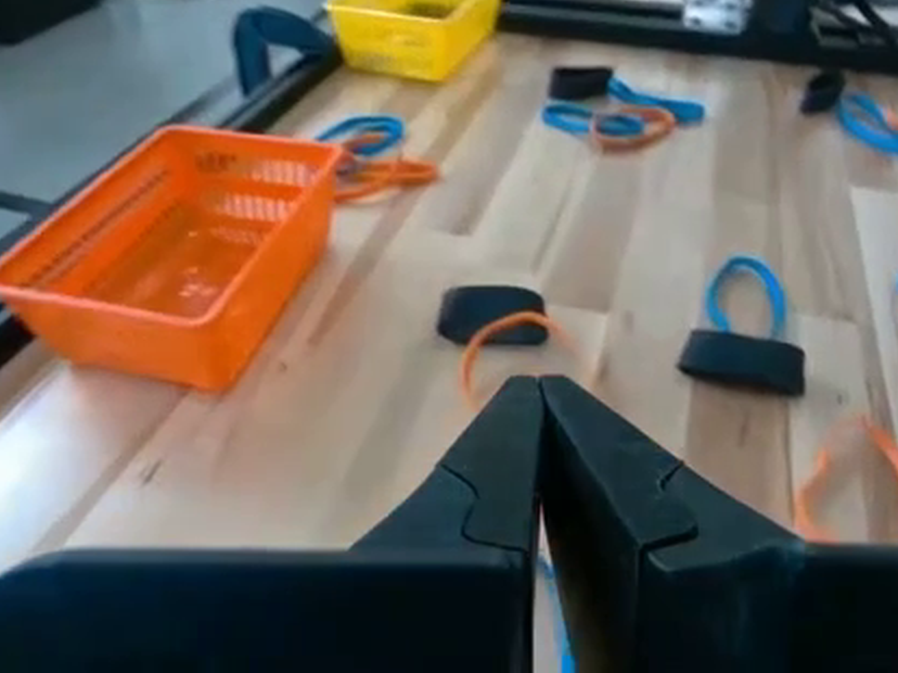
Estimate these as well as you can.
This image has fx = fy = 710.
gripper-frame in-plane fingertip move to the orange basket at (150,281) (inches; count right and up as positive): [-7.5, -2.8]
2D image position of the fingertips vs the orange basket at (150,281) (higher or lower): lower
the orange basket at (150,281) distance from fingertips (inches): 13.1
